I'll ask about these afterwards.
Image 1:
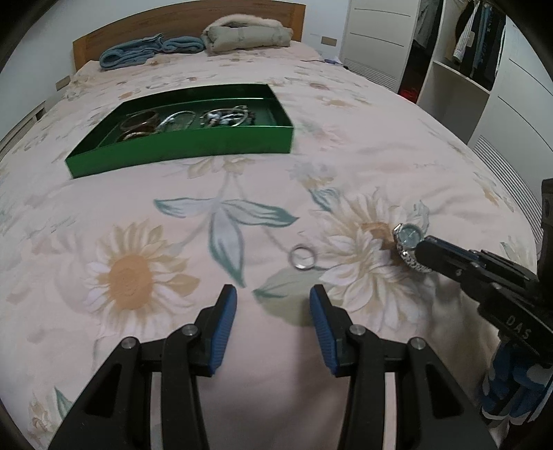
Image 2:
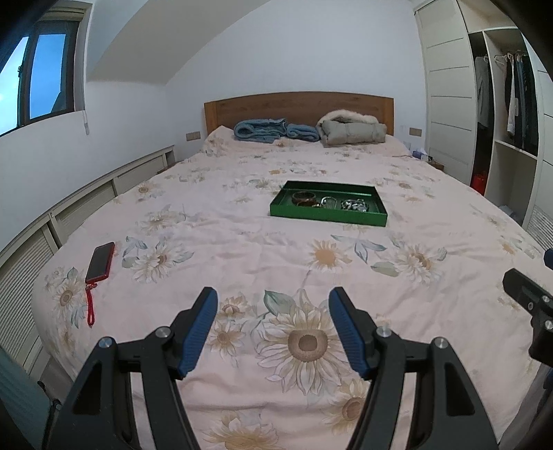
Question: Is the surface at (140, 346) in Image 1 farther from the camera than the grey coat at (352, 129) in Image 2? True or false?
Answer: false

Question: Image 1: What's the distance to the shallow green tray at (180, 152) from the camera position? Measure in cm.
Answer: ~20.6 cm

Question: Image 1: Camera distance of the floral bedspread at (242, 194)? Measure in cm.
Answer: ~18.1 cm

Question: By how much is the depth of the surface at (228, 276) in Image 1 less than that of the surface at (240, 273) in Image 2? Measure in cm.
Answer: 23.7 cm

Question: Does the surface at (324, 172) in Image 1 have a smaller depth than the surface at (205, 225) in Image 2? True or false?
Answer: true

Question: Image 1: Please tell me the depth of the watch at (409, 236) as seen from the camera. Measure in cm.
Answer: ~13.9 cm

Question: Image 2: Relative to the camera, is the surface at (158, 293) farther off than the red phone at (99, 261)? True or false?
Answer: false

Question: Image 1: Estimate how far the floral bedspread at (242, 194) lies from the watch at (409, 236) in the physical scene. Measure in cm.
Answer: ~14.2 cm

